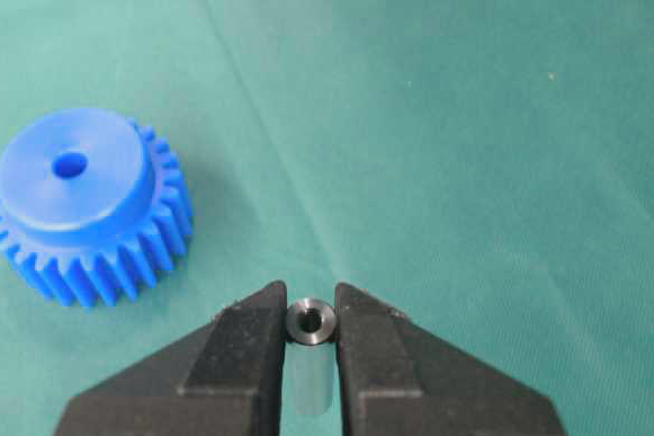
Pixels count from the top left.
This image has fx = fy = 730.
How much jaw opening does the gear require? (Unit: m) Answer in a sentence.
It measures about 0.079 m.

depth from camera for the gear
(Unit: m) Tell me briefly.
Maybe 0.272 m.

